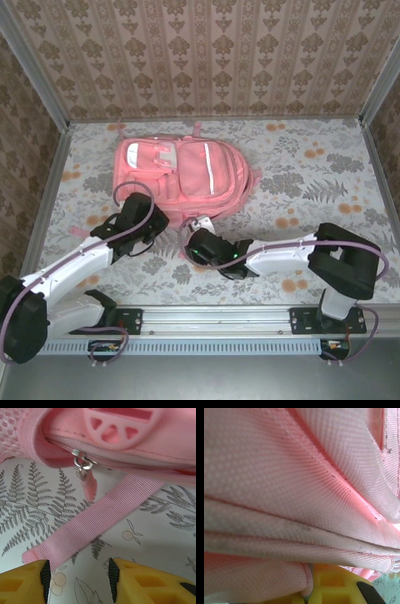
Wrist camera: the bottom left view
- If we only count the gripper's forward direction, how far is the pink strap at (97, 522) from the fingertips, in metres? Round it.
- 0.05 m along the approach axis.
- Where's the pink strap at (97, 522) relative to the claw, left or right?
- Right for the pink strap at (97, 522).
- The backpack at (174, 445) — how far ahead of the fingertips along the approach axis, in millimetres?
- 5 mm or so.
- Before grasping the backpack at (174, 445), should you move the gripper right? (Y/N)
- Y
